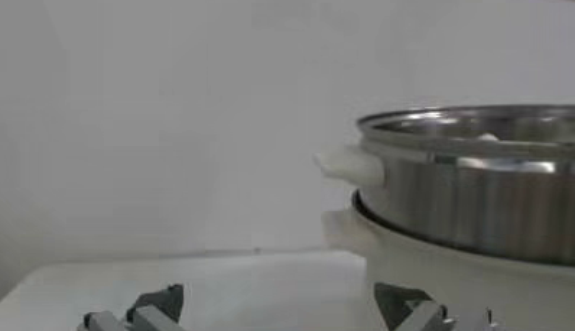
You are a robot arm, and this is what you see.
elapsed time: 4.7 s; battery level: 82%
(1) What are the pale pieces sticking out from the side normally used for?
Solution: They are handles, used for gripping and lifting without touching hot metal.
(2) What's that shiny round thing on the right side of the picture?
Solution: A stainless steel steamer pot
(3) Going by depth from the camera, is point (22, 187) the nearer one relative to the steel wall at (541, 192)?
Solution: No.
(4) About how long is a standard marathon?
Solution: About 42.2 kilometres
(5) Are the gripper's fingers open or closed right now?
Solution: The gripper is open, with its two fingers spread apart.
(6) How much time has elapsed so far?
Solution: 4.7 seconds
